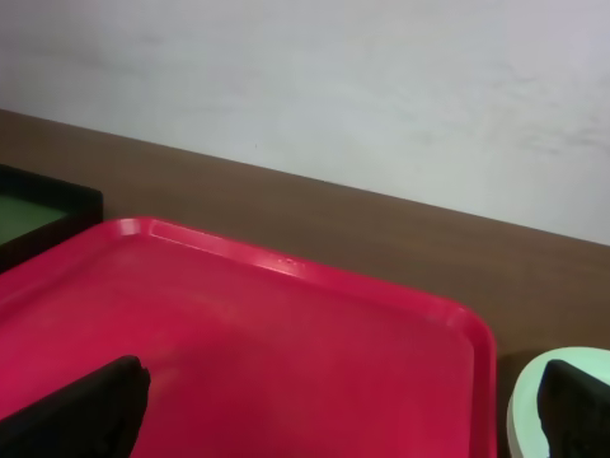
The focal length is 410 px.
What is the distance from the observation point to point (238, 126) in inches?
26.84

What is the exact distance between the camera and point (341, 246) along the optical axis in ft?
1.604

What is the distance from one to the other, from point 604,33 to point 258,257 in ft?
1.532

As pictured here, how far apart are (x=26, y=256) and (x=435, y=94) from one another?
497mm

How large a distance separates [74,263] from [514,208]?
545mm

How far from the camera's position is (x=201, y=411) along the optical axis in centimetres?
28.0

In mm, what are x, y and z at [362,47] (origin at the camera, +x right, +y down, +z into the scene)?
(80, -246, 553)

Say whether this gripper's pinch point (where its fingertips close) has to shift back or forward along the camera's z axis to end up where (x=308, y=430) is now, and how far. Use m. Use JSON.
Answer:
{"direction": "forward", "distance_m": 0.175}

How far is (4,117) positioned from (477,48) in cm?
85.0

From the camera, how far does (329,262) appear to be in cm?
45.6

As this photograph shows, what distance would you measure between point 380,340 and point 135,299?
21.8 centimetres

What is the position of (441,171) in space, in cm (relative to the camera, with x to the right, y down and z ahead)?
(19.9, -8.4, 58.3)

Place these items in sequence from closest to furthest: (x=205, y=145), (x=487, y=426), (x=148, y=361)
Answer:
1. (x=487, y=426)
2. (x=148, y=361)
3. (x=205, y=145)

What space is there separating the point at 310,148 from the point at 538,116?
12.79 inches

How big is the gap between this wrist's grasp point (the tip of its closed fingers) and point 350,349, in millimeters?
253

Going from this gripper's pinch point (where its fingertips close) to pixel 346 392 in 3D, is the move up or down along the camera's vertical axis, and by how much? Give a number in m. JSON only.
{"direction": "down", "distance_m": 0.084}

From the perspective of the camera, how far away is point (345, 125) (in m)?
0.611

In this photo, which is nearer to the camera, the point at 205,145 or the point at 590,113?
the point at 590,113

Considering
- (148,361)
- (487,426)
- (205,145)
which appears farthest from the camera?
(205,145)

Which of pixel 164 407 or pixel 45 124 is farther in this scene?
pixel 45 124

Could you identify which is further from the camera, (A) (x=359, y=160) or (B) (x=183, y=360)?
(A) (x=359, y=160)

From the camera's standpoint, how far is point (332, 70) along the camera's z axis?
0.583m

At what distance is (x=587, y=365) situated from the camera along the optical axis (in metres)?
0.295

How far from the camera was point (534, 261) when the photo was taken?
0.484 m

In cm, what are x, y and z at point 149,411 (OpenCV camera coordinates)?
(-10.1, 12.0, 27.9)

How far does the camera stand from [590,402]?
7.2 cm

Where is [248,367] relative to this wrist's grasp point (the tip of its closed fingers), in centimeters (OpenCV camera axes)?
(-5.0, 7.0, 22.2)
